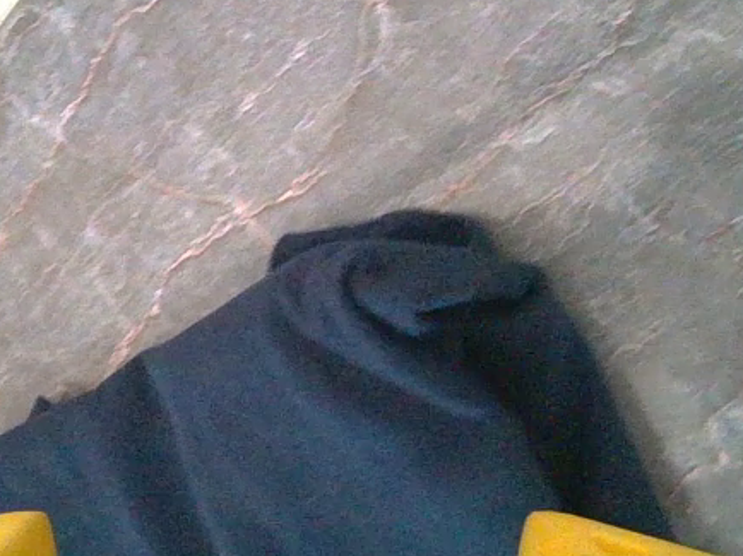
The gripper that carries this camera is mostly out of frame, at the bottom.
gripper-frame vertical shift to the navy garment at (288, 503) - down 6.2 centimeters
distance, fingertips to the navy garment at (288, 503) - 9.6 centimeters
